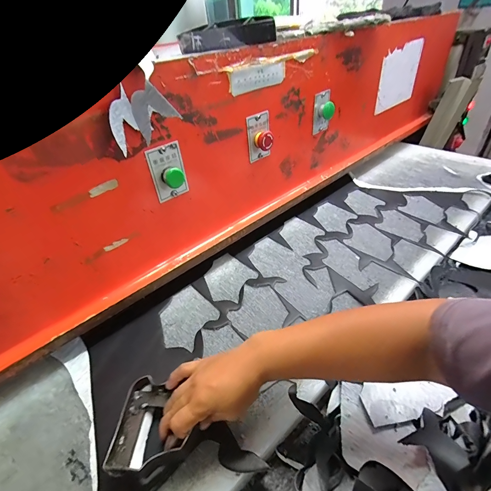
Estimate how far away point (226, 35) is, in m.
0.491
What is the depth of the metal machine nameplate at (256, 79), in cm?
52.2
